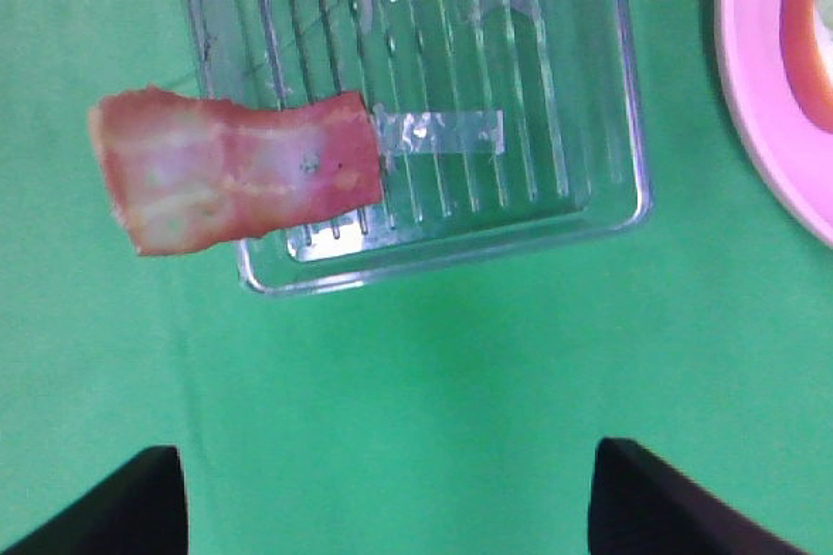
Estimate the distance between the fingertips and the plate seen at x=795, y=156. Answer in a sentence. The gap from the gripper tips to the plate seen at x=795, y=156 is around 20.6 cm.
